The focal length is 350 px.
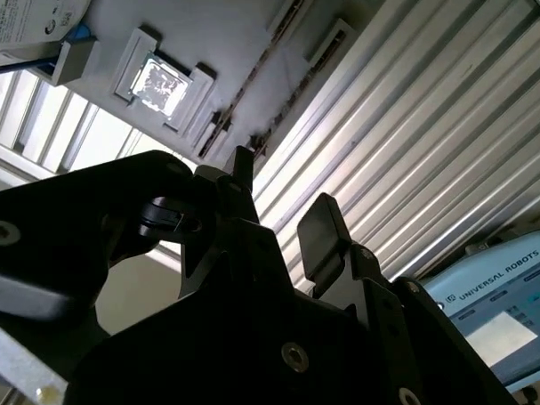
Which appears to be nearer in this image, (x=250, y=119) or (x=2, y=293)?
(x=2, y=293)

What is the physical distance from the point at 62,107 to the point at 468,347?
31.9cm

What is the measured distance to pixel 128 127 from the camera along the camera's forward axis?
0.30m

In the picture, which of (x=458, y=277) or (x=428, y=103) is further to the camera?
(x=458, y=277)

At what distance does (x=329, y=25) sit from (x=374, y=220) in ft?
0.59

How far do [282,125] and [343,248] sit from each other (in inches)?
7.23

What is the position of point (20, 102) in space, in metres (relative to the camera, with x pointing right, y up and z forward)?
(-0.207, 0.083, 0.286)

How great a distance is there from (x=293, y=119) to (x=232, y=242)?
216mm

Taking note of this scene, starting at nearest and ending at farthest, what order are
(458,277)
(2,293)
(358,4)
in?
(2,293) < (358,4) < (458,277)

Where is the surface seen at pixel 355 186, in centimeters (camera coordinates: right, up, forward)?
(7.9, 1.5, 32.6)

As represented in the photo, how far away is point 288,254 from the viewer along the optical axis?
1.193 ft

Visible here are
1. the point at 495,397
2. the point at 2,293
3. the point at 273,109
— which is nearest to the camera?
the point at 2,293

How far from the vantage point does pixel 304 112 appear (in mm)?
291

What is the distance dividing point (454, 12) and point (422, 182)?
138 mm

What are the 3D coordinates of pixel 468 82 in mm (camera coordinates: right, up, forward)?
(158, 96, 281)

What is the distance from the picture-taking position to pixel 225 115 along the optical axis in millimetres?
276

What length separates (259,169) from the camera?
31.4cm

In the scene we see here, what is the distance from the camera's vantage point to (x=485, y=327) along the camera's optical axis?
374 mm

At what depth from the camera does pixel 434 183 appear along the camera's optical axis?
0.33 meters

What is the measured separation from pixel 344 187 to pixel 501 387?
24.8 centimetres

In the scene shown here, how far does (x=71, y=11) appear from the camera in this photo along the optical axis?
22.4cm

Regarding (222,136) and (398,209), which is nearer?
(222,136)

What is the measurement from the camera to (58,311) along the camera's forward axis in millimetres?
62
